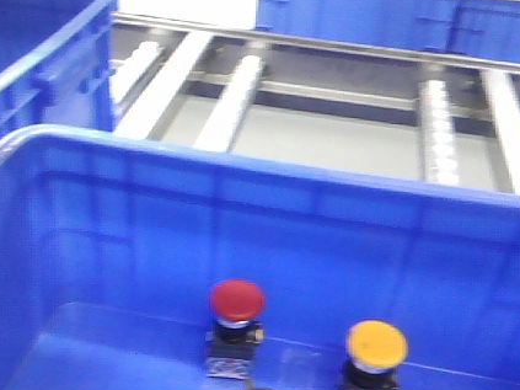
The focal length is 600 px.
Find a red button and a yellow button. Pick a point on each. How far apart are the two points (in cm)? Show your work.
Red button: at (237, 299), depth ≈ 42.8 cm
Yellow button: at (376, 342), depth ≈ 40.4 cm
Offset in the image plane ≈ 9.6 cm
Depth offset = 42.8 - 40.4 = 2.4 cm
Straight-line distance = sqrt(offset in the image plane^2 + depth offset^2) = sqrt(9.6^2 + 2.4^2) = 9.9 cm
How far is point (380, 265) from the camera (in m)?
0.436
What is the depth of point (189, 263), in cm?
47.0
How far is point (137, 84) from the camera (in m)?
0.950
